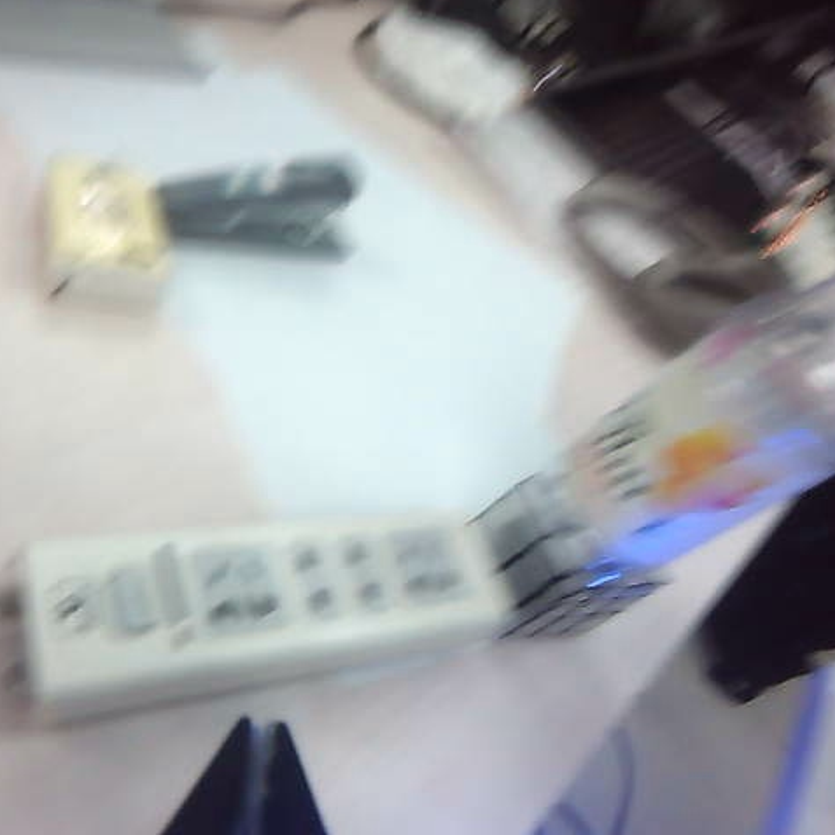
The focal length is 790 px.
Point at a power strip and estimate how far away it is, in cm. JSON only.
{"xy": [142, 620], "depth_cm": 27.0}
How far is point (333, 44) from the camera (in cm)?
71.5
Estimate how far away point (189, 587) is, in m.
0.28
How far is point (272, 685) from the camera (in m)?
0.31
